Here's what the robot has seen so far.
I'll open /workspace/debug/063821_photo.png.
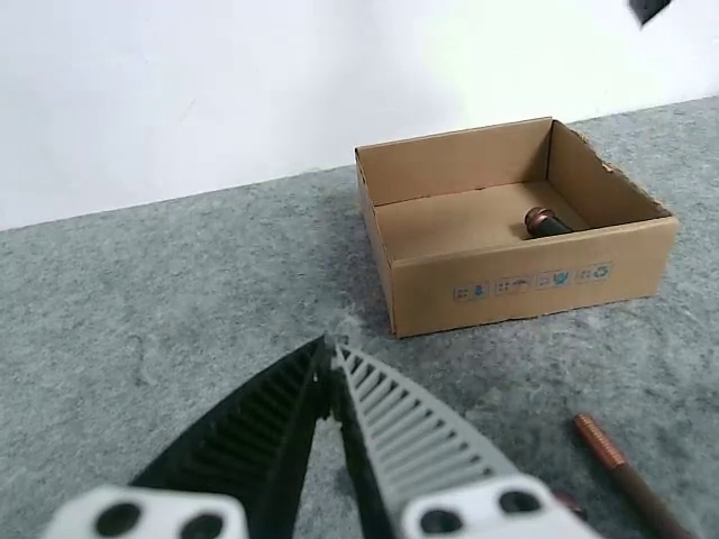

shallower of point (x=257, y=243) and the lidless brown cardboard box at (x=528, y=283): lidless brown cardboard box at (x=528, y=283)
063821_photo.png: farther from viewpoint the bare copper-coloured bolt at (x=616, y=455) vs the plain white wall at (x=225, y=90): plain white wall
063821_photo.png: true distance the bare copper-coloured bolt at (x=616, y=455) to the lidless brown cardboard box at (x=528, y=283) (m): 0.092
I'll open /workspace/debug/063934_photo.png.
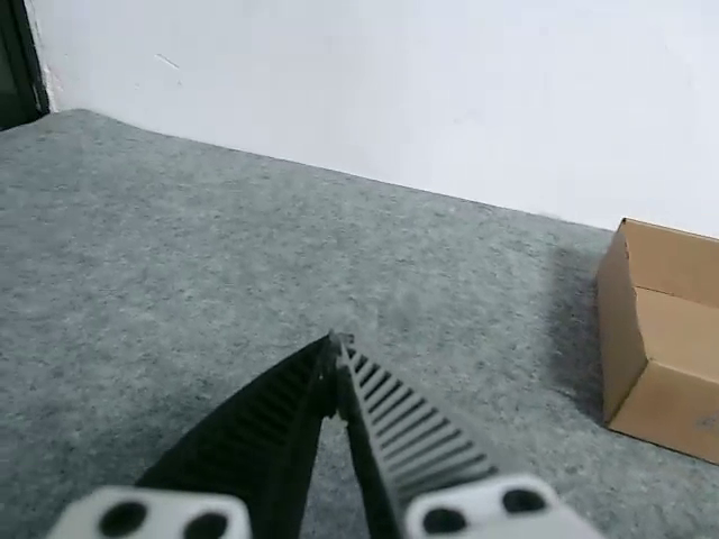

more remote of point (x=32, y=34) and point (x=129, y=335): point (x=32, y=34)
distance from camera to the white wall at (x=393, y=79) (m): 0.416
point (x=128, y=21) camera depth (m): 0.448
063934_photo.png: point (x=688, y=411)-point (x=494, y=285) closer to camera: point (x=688, y=411)
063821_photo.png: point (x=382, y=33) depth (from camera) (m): 0.400
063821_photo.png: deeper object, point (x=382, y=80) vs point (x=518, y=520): point (x=382, y=80)
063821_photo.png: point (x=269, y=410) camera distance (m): 0.103
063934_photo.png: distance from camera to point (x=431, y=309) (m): 0.328
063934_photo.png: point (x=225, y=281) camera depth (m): 0.329
